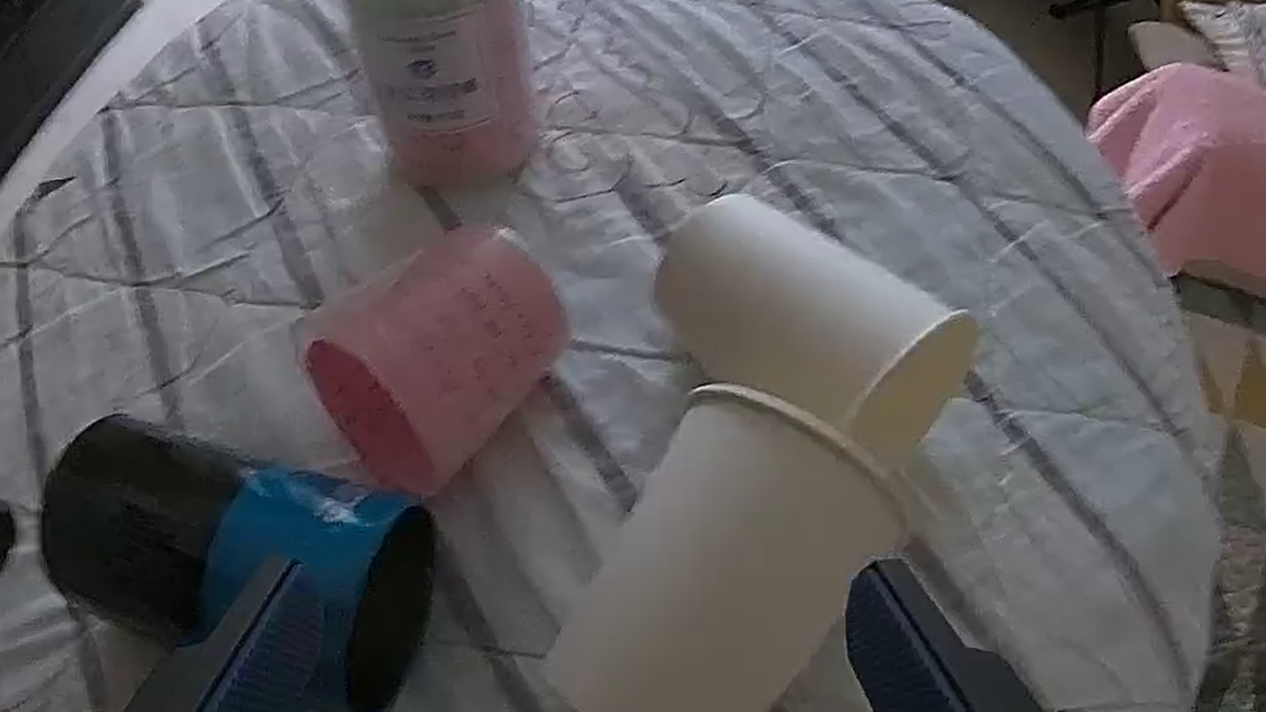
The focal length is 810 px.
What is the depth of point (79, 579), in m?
0.192
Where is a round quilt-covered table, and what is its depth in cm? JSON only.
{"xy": [727, 92], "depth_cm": 34.5}
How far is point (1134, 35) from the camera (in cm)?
96.8
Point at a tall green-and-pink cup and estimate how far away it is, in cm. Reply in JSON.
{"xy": [437, 15], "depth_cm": 25.1}
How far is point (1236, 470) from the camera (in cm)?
57.5
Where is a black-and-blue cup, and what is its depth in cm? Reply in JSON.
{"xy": [229, 556], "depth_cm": 18.2}
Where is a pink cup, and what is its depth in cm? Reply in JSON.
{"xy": [437, 367], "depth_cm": 21.9}
